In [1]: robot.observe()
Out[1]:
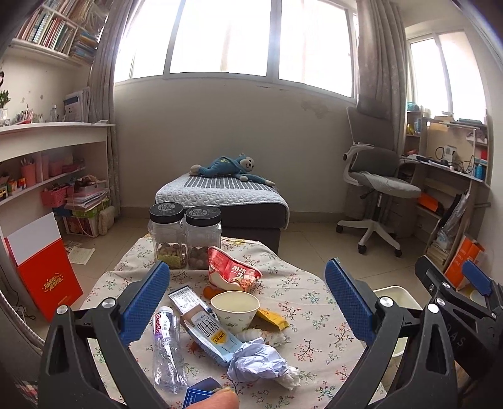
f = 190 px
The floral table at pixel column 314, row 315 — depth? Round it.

37 centimetres

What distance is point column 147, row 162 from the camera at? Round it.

125 centimetres

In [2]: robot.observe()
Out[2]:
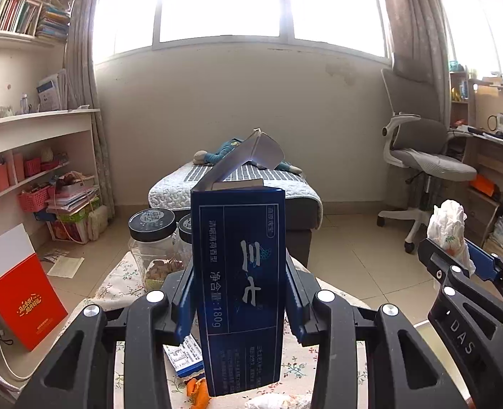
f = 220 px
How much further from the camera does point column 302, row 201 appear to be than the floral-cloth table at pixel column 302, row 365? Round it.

39 centimetres

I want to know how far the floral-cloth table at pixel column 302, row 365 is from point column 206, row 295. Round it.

30 centimetres

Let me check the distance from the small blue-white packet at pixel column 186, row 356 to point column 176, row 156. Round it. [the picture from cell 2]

113 centimetres

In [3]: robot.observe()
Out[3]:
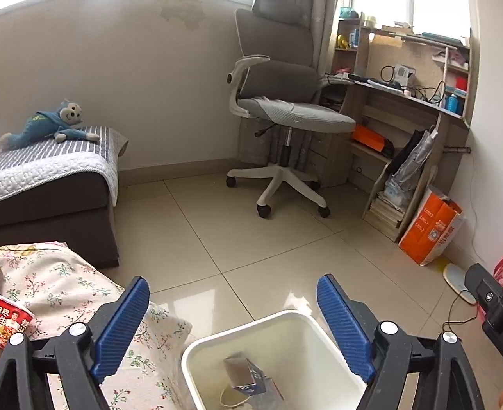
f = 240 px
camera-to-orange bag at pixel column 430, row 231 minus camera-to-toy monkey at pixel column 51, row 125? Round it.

26 centimetres

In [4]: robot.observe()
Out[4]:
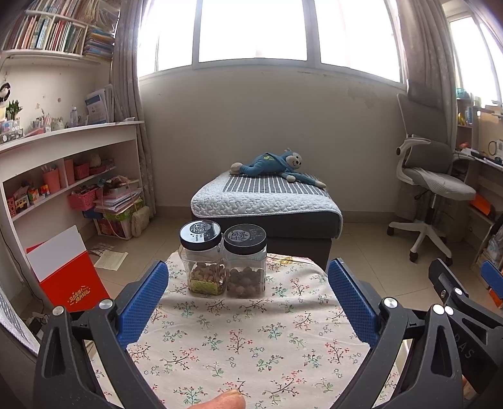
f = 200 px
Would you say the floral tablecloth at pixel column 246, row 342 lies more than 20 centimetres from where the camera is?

yep

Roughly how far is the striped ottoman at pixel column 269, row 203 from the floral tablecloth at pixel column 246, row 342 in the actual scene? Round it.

47 centimetres

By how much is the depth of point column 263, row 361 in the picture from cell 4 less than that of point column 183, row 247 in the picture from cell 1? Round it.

20 centimetres

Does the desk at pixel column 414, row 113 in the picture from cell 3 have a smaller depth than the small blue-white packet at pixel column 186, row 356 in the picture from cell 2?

nope

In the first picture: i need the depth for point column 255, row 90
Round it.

118 centimetres

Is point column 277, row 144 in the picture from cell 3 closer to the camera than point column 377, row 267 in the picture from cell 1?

nope

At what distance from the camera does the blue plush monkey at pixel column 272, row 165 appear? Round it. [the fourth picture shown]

96 centimetres

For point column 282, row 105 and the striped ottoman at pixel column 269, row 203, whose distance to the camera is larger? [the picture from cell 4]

point column 282, row 105

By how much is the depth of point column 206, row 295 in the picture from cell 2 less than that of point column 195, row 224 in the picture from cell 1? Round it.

37 centimetres

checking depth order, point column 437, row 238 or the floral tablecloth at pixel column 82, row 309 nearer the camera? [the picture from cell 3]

the floral tablecloth at pixel column 82, row 309

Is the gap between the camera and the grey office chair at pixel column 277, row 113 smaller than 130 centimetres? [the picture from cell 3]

yep

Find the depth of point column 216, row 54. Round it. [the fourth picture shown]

102 centimetres

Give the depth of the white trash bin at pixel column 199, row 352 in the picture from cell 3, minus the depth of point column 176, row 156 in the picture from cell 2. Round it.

-92 centimetres

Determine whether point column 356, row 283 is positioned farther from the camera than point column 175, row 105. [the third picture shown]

nope

